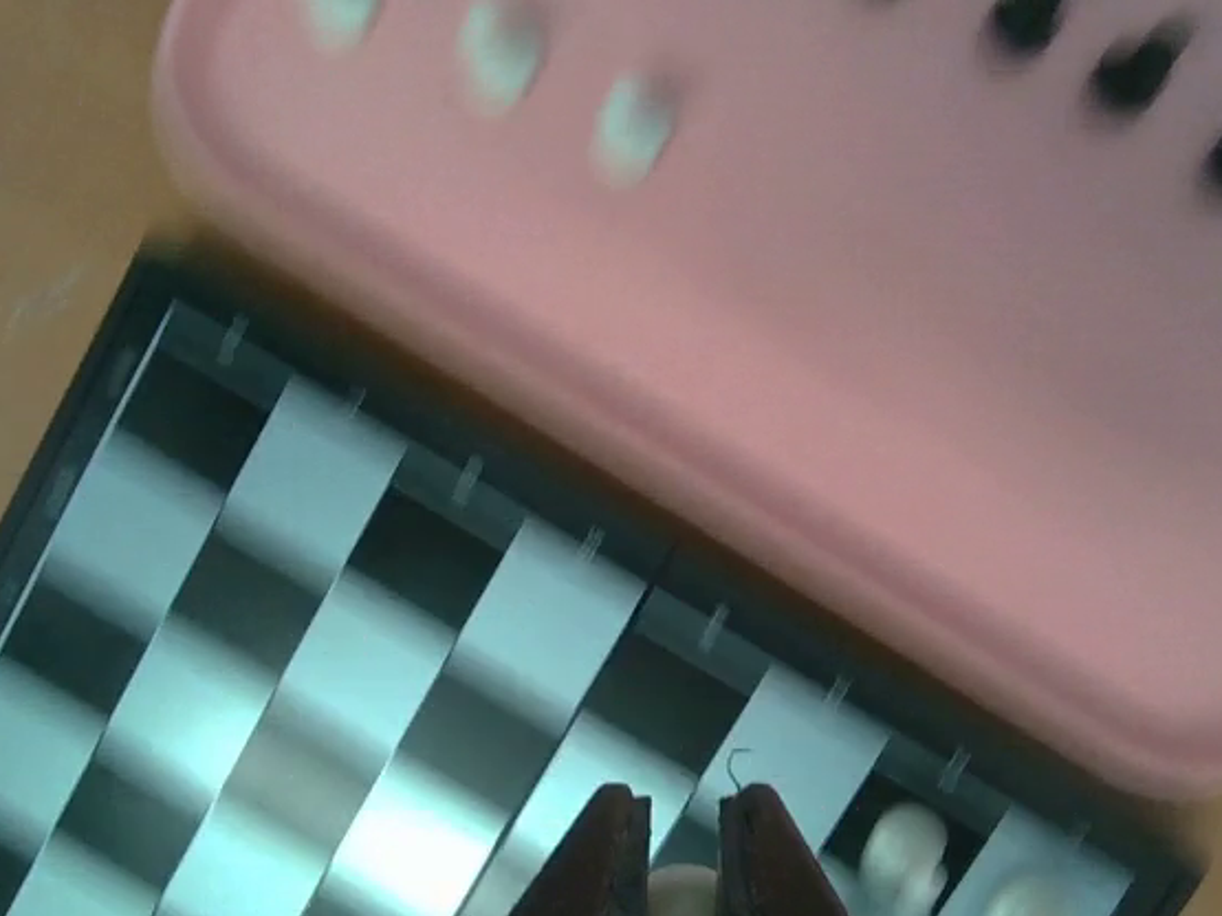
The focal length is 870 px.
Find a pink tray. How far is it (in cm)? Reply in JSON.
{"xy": [928, 324], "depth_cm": 20.0}
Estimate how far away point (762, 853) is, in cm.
7.2
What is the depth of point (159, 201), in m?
0.210
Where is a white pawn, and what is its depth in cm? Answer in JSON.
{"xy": [903, 875], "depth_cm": 19.6}
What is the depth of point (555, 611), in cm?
19.7
